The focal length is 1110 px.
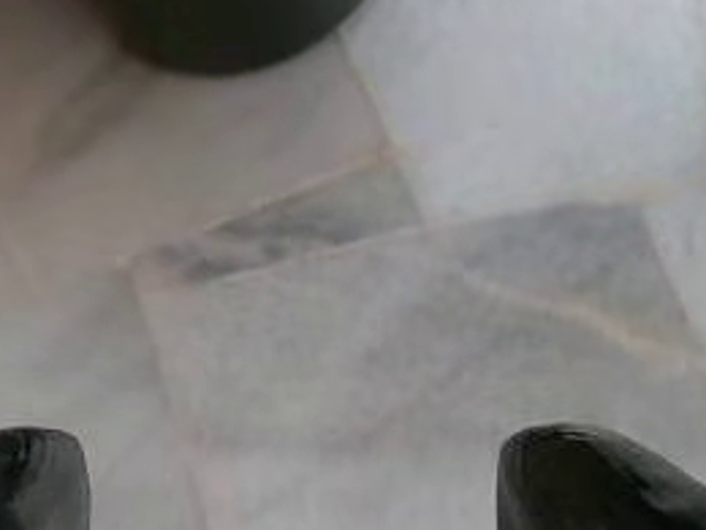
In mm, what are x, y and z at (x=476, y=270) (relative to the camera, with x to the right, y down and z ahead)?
(77, 5, 735)

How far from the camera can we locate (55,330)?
76.4 centimetres

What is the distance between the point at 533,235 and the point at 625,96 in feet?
0.365

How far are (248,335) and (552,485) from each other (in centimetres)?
65.8

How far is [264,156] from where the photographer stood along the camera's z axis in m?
0.786

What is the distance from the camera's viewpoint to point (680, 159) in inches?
29.35

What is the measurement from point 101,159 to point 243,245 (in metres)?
0.131

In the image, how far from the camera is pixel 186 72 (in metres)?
0.813

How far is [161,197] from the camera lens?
787mm

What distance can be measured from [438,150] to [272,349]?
6.80 inches

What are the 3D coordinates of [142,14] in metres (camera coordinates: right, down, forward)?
(-0.139, -0.162, 0.734)

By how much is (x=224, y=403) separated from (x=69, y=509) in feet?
2.106

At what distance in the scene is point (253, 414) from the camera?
722 millimetres

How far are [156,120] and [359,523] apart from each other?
326 mm

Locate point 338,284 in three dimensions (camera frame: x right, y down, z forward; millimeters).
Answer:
(-12, 14, 745)

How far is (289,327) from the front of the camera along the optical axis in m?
0.739

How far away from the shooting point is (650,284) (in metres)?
0.719

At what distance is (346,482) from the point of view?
69.9 centimetres
